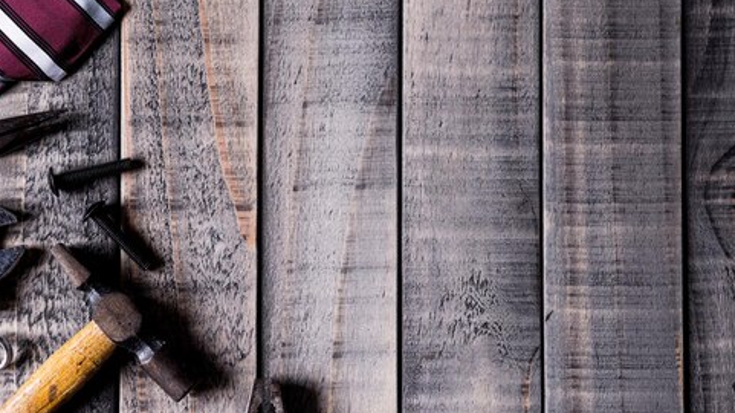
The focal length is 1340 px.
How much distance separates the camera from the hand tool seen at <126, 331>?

Approx. 26.5 in

